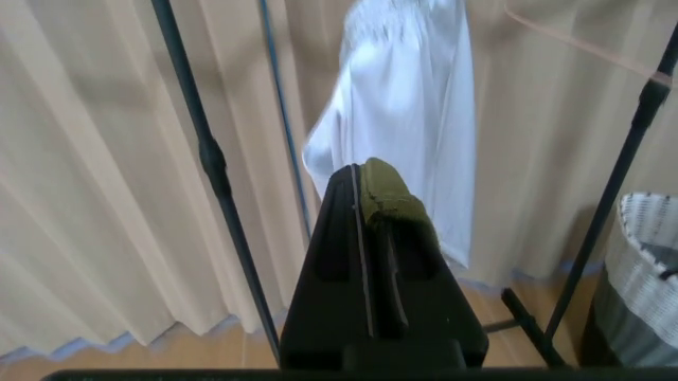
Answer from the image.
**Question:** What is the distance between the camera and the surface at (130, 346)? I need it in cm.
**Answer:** 116.0 cm

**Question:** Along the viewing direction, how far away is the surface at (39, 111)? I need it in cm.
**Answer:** 67.3 cm

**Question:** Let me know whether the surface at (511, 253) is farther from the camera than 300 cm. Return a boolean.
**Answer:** false

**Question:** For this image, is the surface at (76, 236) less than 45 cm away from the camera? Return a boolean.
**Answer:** false

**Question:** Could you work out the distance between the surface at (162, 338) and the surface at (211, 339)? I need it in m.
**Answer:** 0.176 m

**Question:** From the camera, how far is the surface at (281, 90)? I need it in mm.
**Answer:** 661 mm

